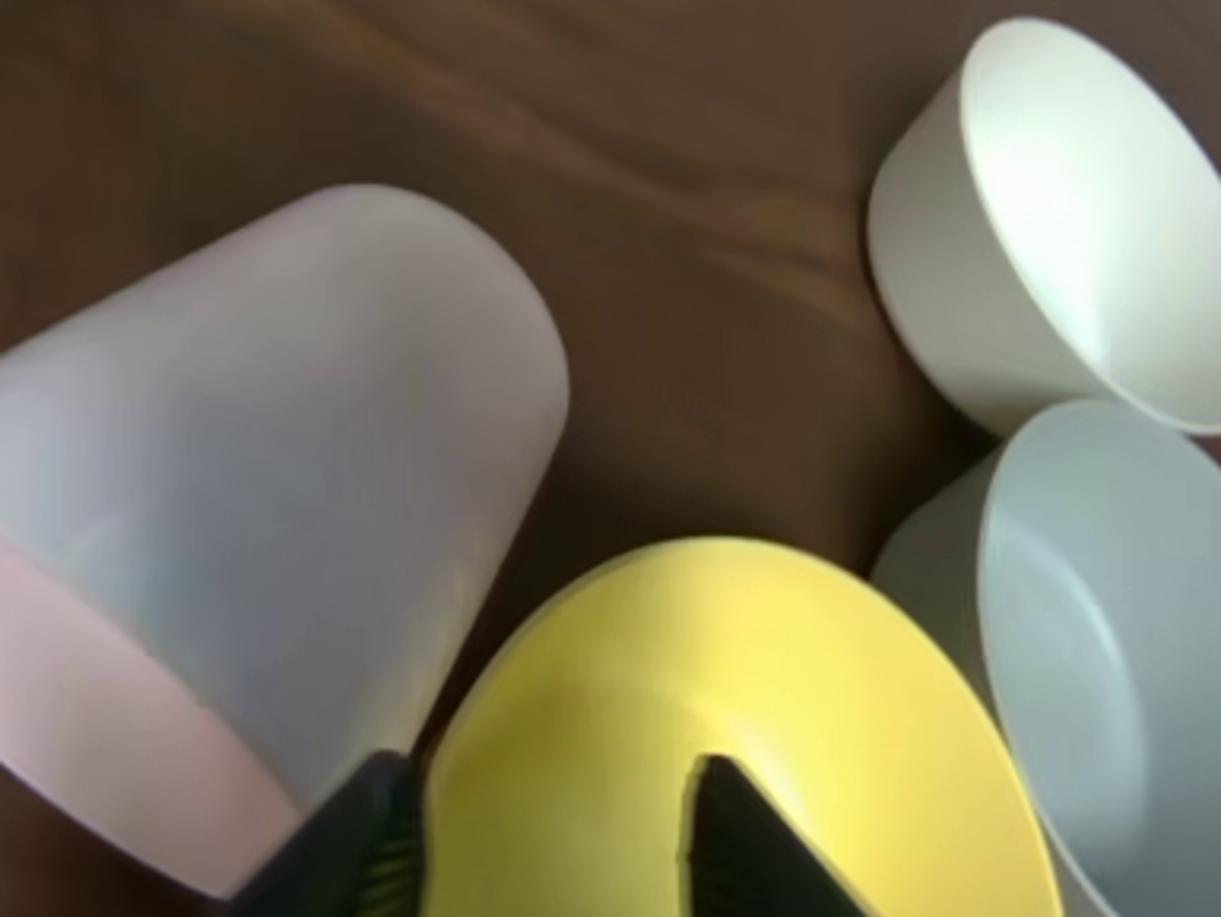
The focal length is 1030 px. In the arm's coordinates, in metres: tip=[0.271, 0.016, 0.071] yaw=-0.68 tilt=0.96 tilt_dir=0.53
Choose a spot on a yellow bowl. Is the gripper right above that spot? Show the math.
Yellow bowl: at (718, 652)
Going straight down, the gripper lands at: (307, 884)
Gap right in the image ≈ 0.067 m
Gap up in the image ≈ 0.041 m
Image right, in the arm's axes = (cos(yaw), sin(yaw)) = (cos(-0.68), sin(-0.68)) = (0.778, -0.629)
Image up, in the arm's axes = (-sin(yaw), cos(yaw)) = (0.629, 0.778)
Move = gap right · image right + gap up · image up = 0.067 · (0.778, -0.629) + 0.041 · (0.629, 0.778) = (0.078, -0.010) m
Goal = tip + move = (0.271, 0.016) + (0.078, -0.010) = (0.349, 0.006) m
Length of the move = √(0.078² + (-0.010)²) = 0.079 m
Lined up (within 0.02 m)? 0.079 ≥ 0.02, so no
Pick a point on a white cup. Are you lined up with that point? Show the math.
White cup: at (1064, 255)
Going straight down, the gripper lands at: (307, 884)
Gap right in the image ≈ 0.215 m
Gap up in the image ≈ 0.188 m
Image right, in the arm's axes = (cos(yaw), sin(yaw)) = (cos(-0.68), sin(-0.68)) = (0.778, -0.629)
Image up, in the arm's axes = (-sin(yaw), cos(yaw)) = (0.629, 0.778)
Move = gap right · image right + gap up · image up = 0.215 · (0.778, -0.629) + 0.188 · (0.629, 0.778) = (0.286, 0.011) m
Goal = tip + move = (0.271, 0.016) + (0.286, 0.011) = (0.557, 0.027) m
Length of the move = √(0.286² + 0.011²) = 0.286 m
Lined up (within 0.02 m)? 0.286 ≥ 0.02, so no
